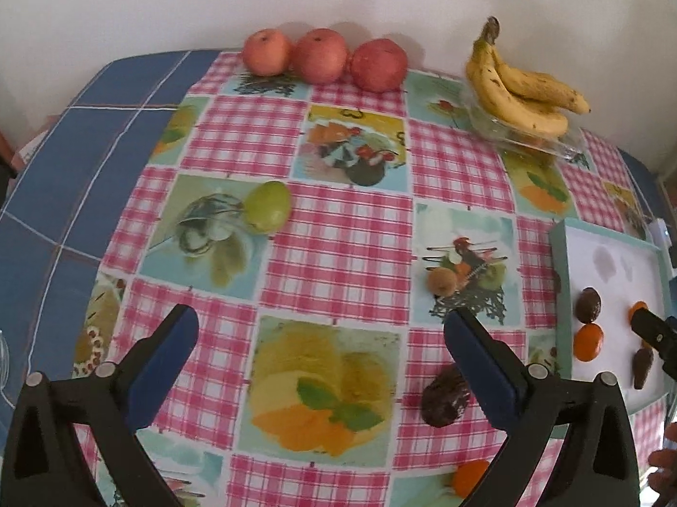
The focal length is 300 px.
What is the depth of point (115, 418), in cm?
4.6
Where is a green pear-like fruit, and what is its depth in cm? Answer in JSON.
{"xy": [269, 203], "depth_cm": 23.8}
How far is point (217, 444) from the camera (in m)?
0.17
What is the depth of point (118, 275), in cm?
23.1
